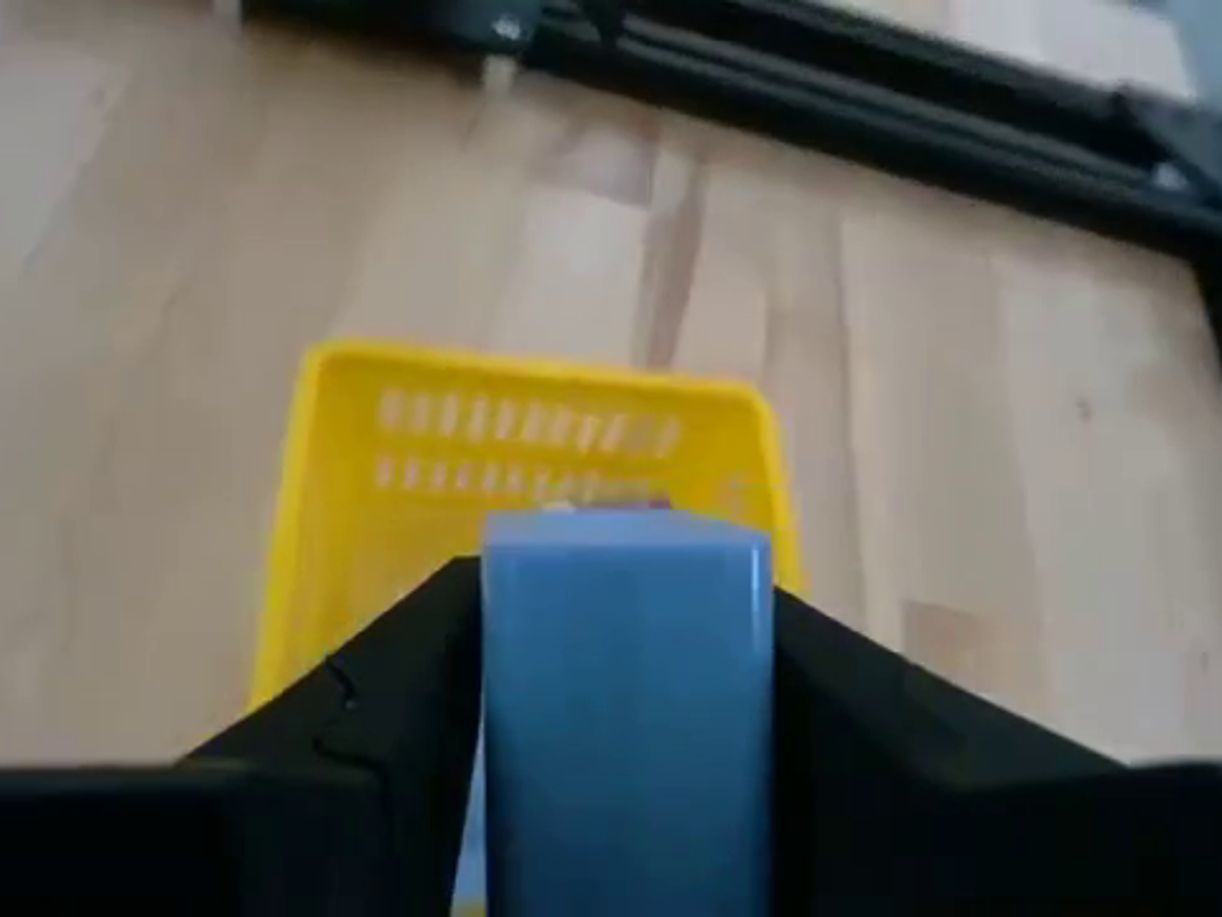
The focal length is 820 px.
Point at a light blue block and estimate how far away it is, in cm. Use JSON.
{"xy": [625, 589], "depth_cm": 7.7}
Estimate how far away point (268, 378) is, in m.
0.242
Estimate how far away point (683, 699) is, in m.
0.077
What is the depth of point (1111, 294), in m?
0.327
